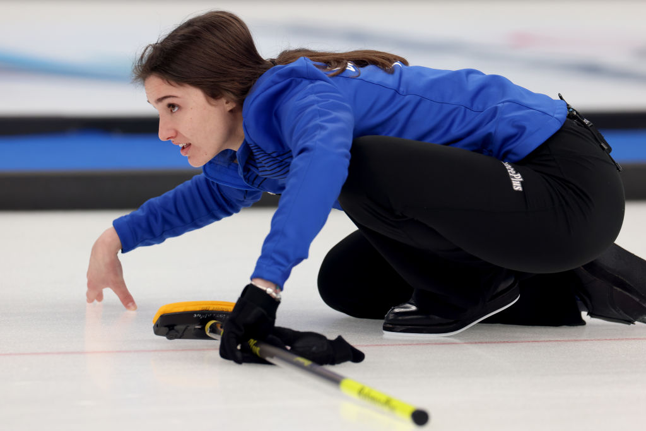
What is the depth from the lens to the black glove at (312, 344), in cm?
734.1
